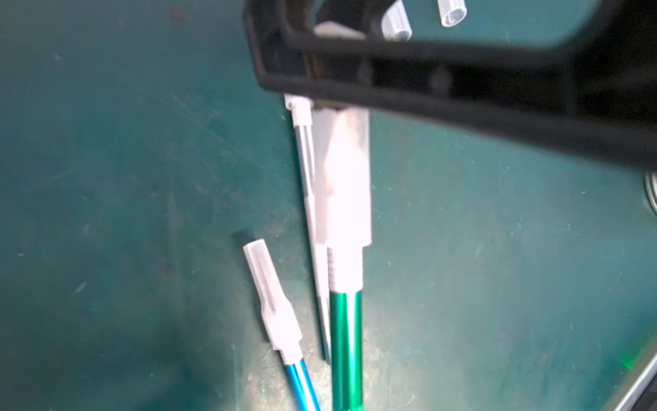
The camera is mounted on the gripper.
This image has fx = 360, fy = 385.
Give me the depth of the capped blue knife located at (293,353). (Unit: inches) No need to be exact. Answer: 5 in from the camera.
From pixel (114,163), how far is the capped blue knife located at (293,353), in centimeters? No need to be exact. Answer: My estimate is 9 cm.
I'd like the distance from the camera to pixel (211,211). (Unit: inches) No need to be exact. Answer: It's about 5 in away.
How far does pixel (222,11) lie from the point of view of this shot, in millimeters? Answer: 151 mm, roughly.
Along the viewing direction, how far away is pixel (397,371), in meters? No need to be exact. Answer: 0.16 m.
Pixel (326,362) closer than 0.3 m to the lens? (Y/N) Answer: Y.
